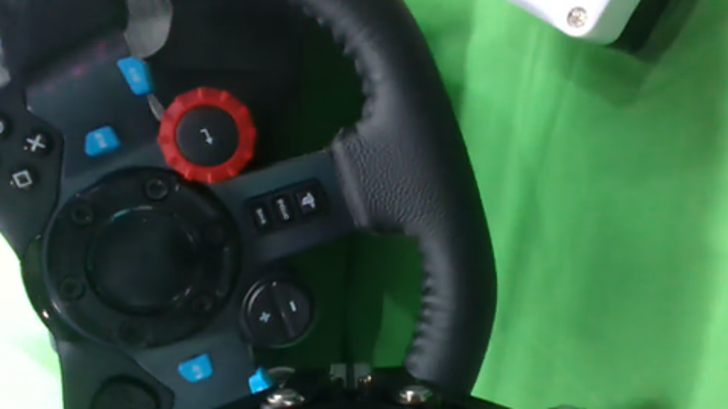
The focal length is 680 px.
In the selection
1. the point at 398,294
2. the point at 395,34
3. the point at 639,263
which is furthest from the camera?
the point at 398,294

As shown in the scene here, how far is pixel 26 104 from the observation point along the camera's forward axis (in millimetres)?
246

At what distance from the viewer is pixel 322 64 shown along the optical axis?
13.45 inches

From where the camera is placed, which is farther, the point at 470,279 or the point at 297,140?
the point at 297,140

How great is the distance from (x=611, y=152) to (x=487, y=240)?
0.088 metres

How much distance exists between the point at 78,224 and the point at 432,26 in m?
0.207

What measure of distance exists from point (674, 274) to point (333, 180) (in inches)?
6.19

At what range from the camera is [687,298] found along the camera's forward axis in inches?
11.83

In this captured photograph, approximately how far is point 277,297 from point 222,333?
2.6 cm

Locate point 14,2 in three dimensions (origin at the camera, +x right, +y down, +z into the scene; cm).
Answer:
(-11.7, -6.8, 23.0)

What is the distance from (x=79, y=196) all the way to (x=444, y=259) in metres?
0.139

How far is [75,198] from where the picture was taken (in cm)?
25.5

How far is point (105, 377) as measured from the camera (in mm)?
269

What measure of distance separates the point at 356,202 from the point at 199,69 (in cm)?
9.3

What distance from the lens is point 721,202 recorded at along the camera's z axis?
0.950 ft

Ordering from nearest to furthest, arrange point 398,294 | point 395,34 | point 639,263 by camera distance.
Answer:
point 395,34
point 639,263
point 398,294

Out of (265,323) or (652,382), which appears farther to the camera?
(652,382)

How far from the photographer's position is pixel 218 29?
29.7cm

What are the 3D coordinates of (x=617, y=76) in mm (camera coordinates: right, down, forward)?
(115, -58, 310)

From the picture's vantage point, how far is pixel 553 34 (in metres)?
0.327

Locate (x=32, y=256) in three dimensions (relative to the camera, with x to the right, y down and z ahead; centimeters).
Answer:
(-12.4, 1.9, 25.9)

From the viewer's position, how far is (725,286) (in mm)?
291

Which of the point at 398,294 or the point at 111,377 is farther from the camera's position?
the point at 398,294
